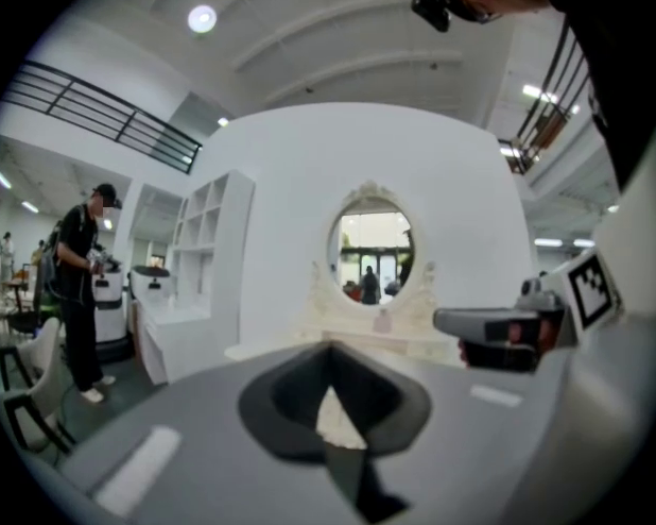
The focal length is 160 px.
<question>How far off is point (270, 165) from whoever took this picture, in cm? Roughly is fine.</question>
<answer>Roughly 122 cm.</answer>
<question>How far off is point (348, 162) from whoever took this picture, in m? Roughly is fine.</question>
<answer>Estimated at 0.91 m.</answer>
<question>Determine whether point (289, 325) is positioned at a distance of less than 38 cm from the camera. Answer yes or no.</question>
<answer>No</answer>
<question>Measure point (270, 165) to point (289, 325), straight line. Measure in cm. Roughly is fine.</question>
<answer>Looks like 129 cm.</answer>
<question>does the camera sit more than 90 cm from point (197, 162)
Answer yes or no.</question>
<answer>Yes</answer>
